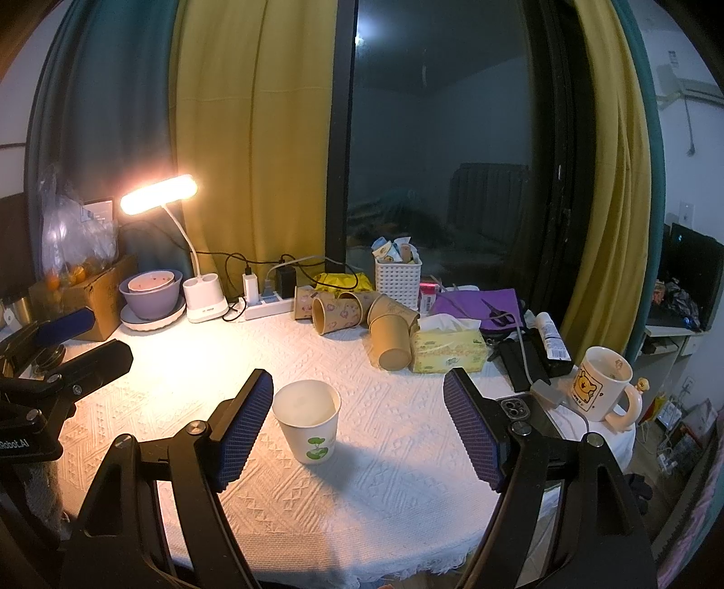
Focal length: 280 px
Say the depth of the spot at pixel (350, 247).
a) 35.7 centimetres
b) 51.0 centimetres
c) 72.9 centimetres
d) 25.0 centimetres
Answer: c
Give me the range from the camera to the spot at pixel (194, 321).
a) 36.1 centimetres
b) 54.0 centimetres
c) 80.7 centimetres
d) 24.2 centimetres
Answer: b
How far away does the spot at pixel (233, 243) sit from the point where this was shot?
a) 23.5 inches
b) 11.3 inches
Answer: a
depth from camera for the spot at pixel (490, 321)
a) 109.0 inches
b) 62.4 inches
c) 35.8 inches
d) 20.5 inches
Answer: d
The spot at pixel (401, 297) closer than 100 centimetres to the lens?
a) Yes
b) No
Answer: a
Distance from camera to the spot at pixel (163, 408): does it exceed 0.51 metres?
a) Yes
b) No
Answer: b
